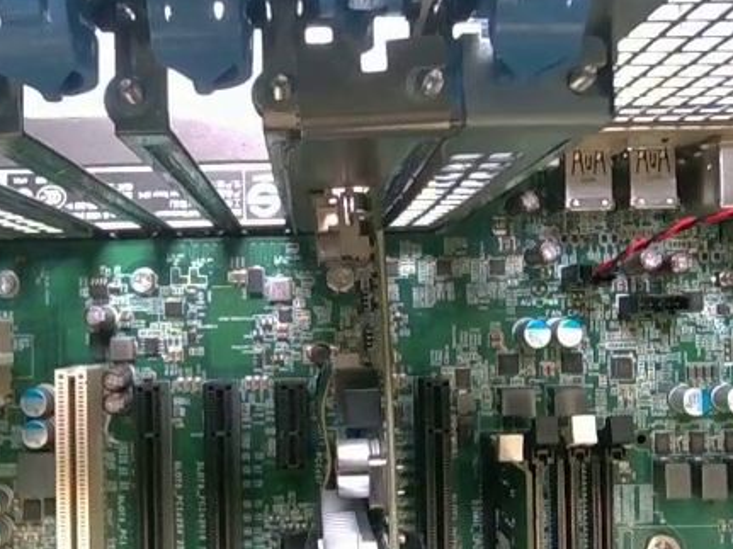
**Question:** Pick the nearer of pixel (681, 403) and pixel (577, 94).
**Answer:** pixel (577, 94)

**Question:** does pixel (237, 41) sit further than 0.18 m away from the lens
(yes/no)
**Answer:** no

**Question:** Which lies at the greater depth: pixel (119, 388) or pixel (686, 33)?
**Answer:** pixel (119, 388)

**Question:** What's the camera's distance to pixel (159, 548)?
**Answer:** 0.19 m

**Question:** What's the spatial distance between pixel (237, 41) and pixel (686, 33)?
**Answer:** 0.08 m

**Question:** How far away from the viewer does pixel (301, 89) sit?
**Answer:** 0.09 m

